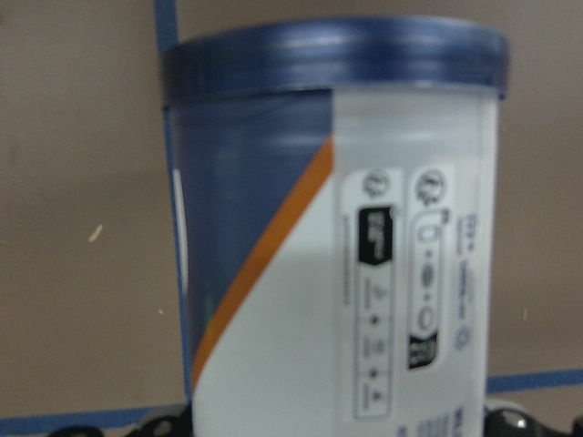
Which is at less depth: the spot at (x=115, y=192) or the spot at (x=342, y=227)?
spot at (x=342, y=227)
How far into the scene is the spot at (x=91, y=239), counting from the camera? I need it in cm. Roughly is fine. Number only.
20
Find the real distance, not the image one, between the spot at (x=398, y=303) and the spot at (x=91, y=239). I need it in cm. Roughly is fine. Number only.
16
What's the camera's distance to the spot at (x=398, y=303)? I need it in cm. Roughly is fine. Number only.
8
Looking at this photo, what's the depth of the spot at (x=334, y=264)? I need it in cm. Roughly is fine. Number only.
8
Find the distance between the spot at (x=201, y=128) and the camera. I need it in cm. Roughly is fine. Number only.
8
